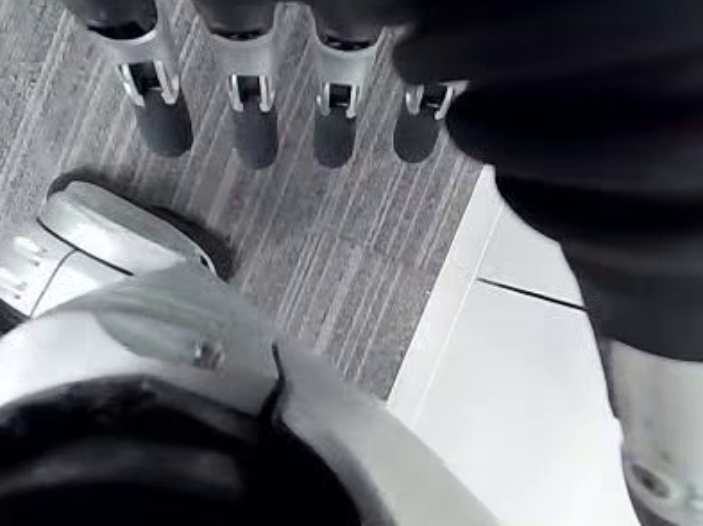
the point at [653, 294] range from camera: 7.0 centimeters
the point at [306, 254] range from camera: 59.6 centimeters
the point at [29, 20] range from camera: 51.2 centimeters
